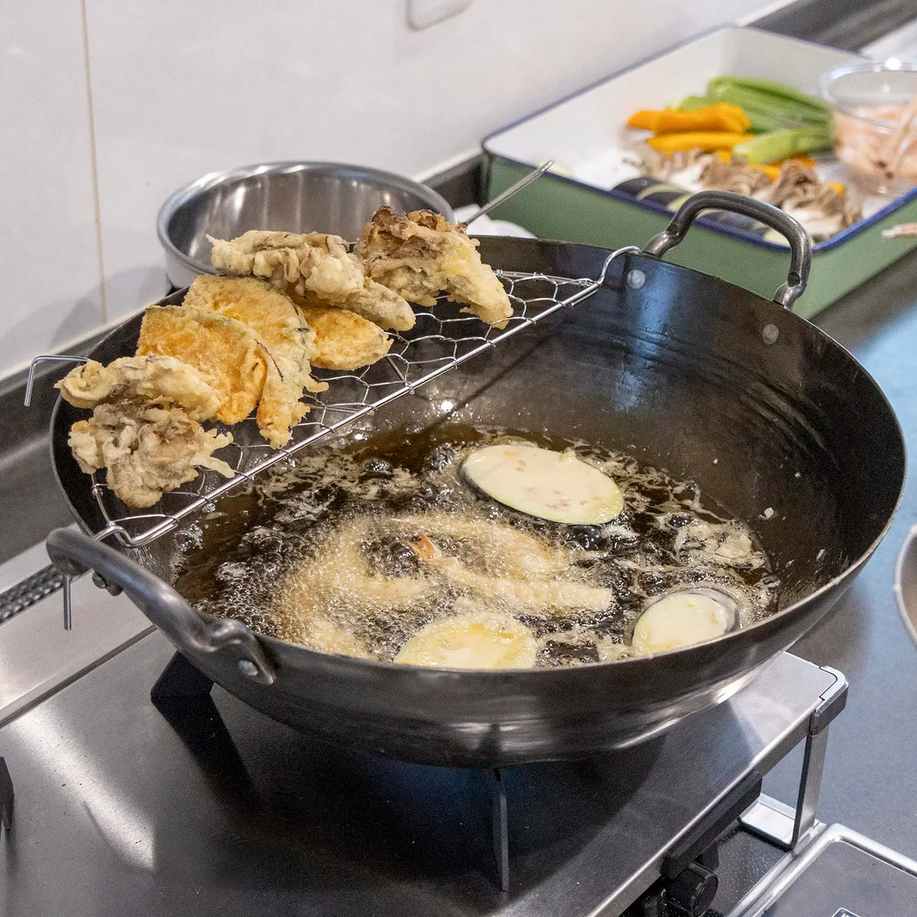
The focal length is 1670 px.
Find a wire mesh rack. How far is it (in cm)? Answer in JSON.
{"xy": [348, 399], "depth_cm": 80.7}
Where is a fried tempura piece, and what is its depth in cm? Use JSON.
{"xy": [312, 273], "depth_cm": 70.7}
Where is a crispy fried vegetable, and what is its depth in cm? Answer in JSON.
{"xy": [210, 353], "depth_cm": 68.2}
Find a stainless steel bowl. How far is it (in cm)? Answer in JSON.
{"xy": [278, 206], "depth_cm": 90.8}
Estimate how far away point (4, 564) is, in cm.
81.2
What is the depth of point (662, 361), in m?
0.799
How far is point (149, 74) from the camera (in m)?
0.845
